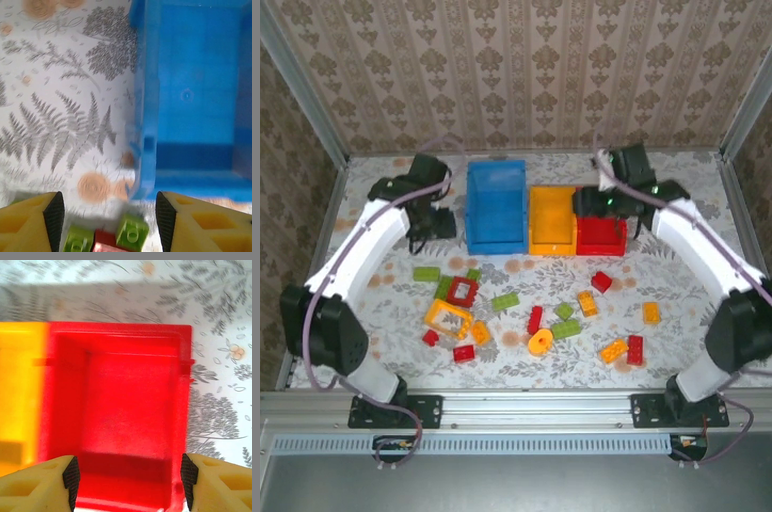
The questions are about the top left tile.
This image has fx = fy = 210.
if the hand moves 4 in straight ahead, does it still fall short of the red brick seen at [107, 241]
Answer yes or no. no
